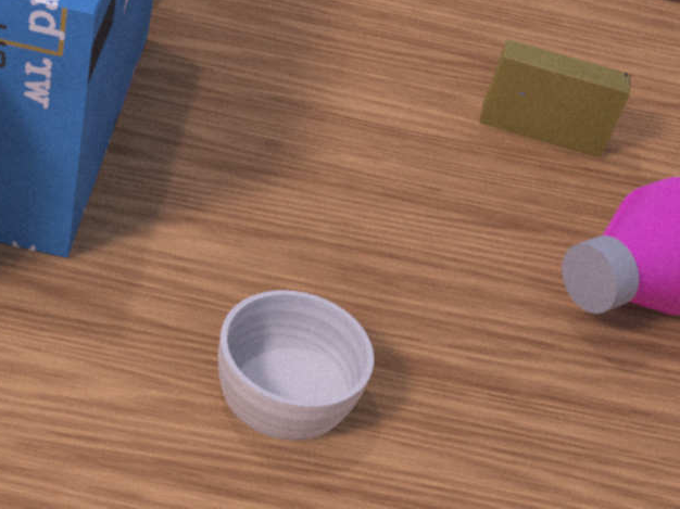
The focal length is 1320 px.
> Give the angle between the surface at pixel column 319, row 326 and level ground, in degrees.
Approximately 81°
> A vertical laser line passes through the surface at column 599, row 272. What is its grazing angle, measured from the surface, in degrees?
Approximately 0°
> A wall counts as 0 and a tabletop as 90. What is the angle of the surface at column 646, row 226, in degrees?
Approximately 61°
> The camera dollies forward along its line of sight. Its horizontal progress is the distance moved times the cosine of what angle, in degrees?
Approximately 41°
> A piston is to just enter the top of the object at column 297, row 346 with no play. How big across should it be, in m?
Approximately 0.053 meters
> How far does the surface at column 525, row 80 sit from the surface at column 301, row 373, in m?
Approximately 0.215 meters
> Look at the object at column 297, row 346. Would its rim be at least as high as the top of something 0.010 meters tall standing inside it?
Yep
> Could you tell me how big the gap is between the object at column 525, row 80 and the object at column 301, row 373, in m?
Approximately 0.189 meters
